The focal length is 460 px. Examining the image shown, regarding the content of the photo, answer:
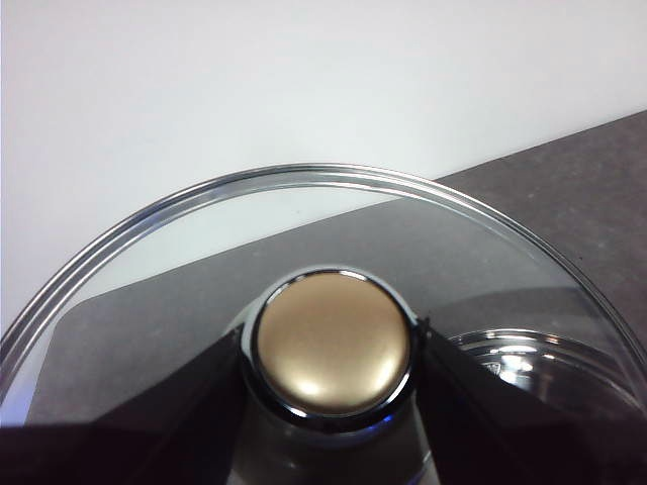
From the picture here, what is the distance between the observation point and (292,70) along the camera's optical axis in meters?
0.672

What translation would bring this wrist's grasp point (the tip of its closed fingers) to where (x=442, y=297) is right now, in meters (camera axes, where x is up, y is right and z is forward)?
(-0.047, 0.150, 0.486)

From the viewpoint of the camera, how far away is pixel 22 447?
0.055 metres

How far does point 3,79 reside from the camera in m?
0.575

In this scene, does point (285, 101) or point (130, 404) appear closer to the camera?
point (130, 404)

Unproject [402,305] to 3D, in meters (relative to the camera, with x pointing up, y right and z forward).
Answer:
(-0.015, 0.018, 0.113)

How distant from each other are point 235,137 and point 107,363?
39.0 centimetres

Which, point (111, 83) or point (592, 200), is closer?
point (111, 83)

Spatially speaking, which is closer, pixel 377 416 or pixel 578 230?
pixel 377 416

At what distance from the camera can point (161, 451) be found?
7.3 centimetres

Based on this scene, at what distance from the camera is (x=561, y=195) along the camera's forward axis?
2.503 feet

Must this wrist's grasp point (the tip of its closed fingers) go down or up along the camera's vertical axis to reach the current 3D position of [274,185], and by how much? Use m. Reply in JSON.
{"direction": "up", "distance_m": 0.052}

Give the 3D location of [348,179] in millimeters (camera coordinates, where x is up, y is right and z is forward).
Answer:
(29, 8, 207)

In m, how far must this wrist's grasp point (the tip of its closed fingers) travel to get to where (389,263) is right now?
0.587

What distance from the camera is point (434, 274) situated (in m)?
0.664

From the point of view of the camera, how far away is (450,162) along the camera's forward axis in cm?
84.0

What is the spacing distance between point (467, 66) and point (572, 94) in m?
0.225

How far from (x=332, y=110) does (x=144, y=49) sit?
0.278 metres

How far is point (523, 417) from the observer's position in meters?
0.080

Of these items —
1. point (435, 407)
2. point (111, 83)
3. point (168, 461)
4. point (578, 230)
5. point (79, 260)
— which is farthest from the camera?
point (578, 230)

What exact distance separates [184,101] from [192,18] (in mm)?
109

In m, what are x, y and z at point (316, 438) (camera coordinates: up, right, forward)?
(-0.041, -0.003, 0.097)

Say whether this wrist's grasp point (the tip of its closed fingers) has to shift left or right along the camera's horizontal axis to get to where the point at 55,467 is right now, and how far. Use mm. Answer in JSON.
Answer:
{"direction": "left", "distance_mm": 31}

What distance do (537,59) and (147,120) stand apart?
0.626m

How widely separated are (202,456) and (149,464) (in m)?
0.022

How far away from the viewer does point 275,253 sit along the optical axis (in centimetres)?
81.0

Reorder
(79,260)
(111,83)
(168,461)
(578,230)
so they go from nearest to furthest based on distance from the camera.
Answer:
(168,461), (79,260), (111,83), (578,230)
